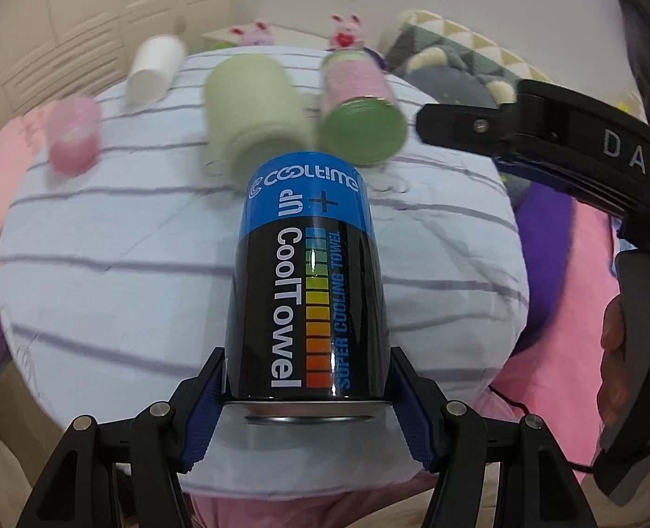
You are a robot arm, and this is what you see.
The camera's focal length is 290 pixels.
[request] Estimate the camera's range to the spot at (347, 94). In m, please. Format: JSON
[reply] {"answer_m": 0.177}
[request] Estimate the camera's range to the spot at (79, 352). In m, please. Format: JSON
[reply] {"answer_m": 0.113}
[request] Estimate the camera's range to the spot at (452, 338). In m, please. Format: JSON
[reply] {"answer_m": 0.149}
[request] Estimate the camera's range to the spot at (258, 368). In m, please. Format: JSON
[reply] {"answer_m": 0.078}
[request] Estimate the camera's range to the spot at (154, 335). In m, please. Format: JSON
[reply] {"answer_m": 0.129}
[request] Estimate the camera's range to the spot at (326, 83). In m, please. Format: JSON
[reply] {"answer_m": 0.210}
